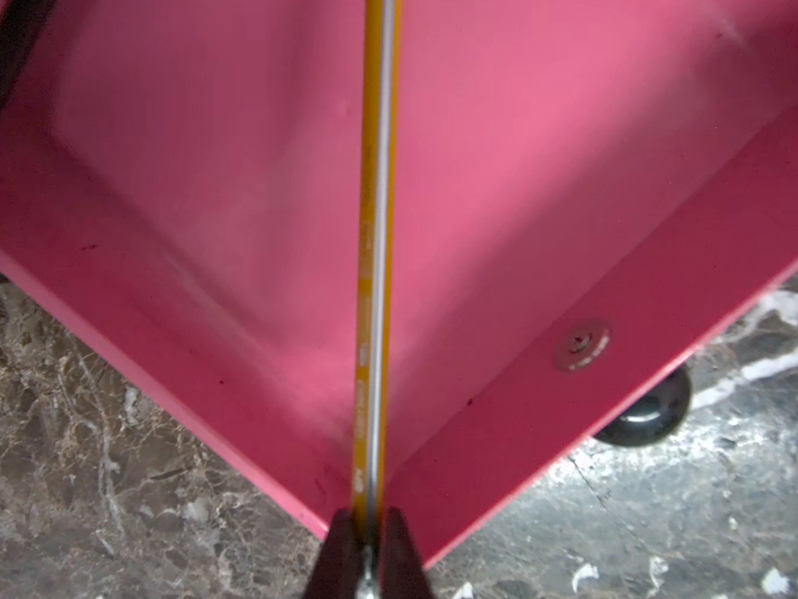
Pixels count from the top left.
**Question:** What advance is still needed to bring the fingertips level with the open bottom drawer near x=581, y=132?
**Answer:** roughly 5.2 centimetres

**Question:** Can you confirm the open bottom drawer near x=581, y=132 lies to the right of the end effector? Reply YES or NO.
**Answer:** YES

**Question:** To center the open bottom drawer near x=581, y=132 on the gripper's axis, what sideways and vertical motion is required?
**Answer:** right 5.7 centimetres / up 7.8 centimetres

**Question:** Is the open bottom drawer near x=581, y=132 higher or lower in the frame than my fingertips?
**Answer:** higher

